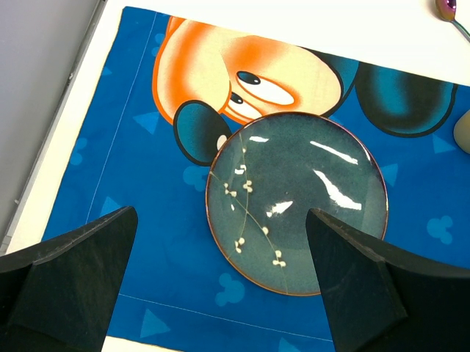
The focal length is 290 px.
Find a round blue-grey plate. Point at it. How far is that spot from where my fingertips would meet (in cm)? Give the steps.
Where the fingertips would meet: at (221, 213), depth ≈ 14.9 cm
Round blue-grey plate: at (289, 164), depth ≈ 35.7 cm
Forward = object depth - fingertip depth = 35.7 - 14.9 = 20.8 cm
Right of the fingertips ≈ 7.7 cm
Down from the fingertips ≈ -3.7 cm
Distance = √(forward² + right² + down²) = √(20.8² + 7.7² + (-3.7)²) = 22.5 cm
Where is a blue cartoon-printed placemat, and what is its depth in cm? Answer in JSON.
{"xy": [185, 301], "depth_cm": 32.3}
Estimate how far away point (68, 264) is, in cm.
8.8
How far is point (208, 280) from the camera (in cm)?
32.8
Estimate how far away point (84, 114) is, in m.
0.364
